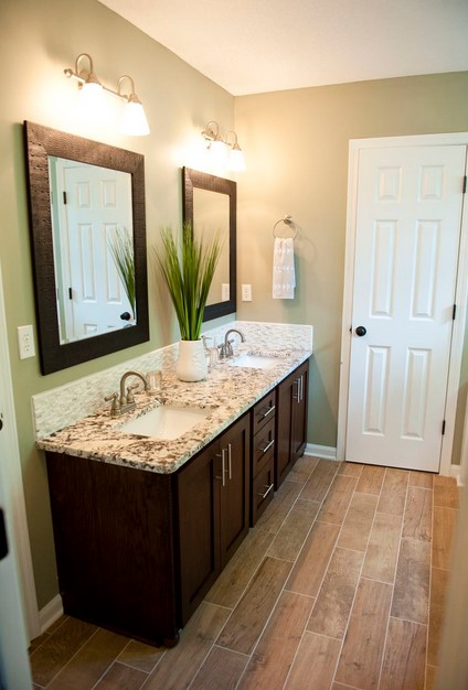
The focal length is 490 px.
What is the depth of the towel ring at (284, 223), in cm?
340.8
